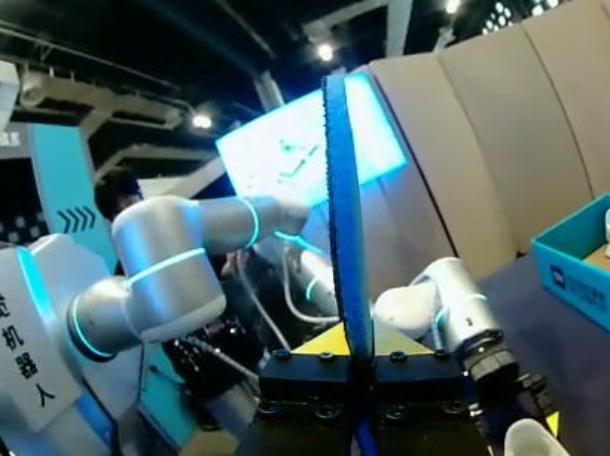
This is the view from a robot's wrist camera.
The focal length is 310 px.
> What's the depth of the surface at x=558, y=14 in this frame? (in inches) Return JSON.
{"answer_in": 54.8}
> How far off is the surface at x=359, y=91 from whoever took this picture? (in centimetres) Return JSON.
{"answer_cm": 174.7}
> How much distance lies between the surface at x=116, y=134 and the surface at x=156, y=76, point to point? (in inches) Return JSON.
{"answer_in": 51.2}
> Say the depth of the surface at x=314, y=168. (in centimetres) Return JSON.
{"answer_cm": 185.3}
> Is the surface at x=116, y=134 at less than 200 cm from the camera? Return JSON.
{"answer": false}
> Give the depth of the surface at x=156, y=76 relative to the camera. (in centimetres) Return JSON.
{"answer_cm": 412.7}
